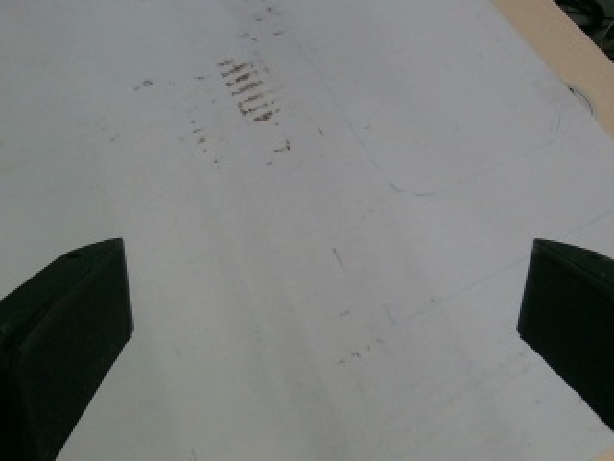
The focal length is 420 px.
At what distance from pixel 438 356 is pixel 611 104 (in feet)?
1.017

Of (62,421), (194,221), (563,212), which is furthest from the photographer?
(563,212)

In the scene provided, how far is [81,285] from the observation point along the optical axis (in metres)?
0.072

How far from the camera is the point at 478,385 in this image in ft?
0.894

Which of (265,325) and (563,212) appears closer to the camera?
(265,325)

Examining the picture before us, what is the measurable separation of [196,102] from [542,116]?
11.54 inches

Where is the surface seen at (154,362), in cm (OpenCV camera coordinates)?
(-9.6, 8.3, 25.8)

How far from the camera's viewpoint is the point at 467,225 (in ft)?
1.040

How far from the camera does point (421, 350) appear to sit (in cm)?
27.7

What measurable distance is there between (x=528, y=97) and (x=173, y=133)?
0.306m

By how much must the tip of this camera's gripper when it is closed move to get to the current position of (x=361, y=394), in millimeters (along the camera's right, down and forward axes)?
(31, 96, 150)

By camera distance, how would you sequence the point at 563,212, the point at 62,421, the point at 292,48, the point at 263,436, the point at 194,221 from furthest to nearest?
the point at 292,48, the point at 563,212, the point at 194,221, the point at 263,436, the point at 62,421

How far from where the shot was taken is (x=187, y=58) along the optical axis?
1.163ft

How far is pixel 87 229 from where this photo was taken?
0.940 ft

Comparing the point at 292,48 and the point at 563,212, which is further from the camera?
the point at 292,48

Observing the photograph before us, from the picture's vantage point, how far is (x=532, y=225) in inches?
12.70

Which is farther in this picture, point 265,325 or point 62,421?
point 265,325

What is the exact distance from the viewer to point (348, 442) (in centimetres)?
25.1

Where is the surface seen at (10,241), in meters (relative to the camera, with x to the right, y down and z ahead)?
(-0.206, 0.007, 0.278)

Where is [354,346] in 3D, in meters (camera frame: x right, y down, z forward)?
(0.030, 0.076, 0.274)

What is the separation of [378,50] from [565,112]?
169 millimetres

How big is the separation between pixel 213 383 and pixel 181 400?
0.071 ft

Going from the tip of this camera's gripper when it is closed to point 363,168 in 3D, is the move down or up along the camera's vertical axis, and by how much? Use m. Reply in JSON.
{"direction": "up", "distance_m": 0.055}

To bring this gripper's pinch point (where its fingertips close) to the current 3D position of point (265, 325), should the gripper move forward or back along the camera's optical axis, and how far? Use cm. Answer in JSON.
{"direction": "forward", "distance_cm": 16.1}

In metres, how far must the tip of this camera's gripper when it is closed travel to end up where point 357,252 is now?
0.191

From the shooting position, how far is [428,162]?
1.104 ft

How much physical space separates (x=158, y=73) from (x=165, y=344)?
224 millimetres
